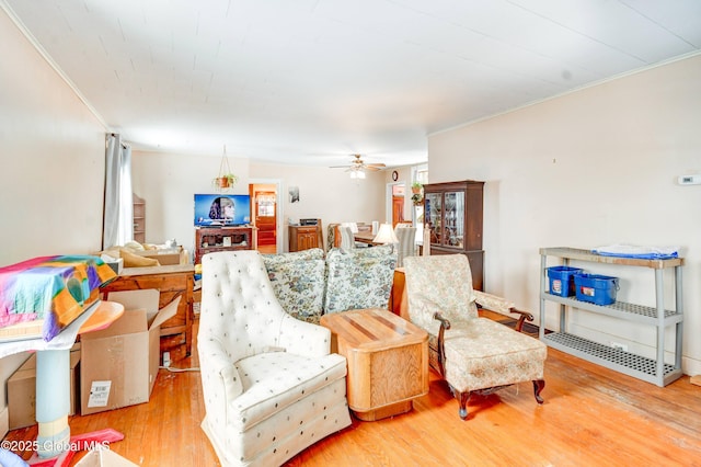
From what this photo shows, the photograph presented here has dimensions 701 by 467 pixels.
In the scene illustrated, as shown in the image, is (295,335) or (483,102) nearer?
(295,335)

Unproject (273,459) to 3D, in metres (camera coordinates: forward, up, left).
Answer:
(1.67, -1.10, 0.38)

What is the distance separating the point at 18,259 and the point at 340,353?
2119 mm

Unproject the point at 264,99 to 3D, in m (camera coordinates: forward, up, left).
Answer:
(3.64, 1.42, 0.91)

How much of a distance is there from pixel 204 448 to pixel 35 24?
282 cm

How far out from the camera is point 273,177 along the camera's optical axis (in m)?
8.56

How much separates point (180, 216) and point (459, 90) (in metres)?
5.93

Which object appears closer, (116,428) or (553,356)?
(116,428)

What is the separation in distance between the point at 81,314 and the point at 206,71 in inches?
85.0

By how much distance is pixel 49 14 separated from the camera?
209cm

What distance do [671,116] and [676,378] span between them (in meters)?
2.08

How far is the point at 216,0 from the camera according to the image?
196 cm

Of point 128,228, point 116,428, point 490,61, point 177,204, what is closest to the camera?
point 116,428

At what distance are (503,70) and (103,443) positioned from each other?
12.6 ft

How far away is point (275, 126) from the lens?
4777 mm

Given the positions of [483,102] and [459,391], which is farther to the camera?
[483,102]

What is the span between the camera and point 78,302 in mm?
1665

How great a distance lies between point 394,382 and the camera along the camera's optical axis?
6.91ft

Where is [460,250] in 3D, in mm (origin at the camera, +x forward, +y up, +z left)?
(4480, -221, -1436)

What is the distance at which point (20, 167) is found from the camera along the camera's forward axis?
221 centimetres

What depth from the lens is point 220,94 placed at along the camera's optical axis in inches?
139

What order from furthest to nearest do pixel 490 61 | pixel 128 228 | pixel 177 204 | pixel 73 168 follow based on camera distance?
pixel 177 204
pixel 128 228
pixel 73 168
pixel 490 61

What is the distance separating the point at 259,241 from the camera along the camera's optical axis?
1018 cm
